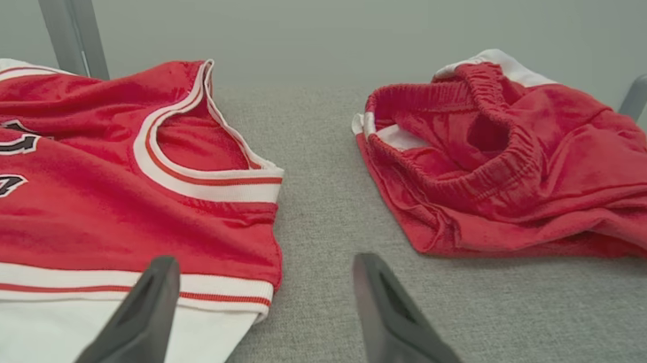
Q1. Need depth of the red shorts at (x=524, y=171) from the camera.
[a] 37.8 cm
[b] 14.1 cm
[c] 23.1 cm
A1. c

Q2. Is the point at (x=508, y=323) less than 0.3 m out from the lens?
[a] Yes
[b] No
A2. a

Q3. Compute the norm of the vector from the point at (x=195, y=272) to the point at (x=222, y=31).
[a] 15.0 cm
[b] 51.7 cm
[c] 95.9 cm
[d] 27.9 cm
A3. b

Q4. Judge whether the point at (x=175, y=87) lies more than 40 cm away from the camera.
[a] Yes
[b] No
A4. b

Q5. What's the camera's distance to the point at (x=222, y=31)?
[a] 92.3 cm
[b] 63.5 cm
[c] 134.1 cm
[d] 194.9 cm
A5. b

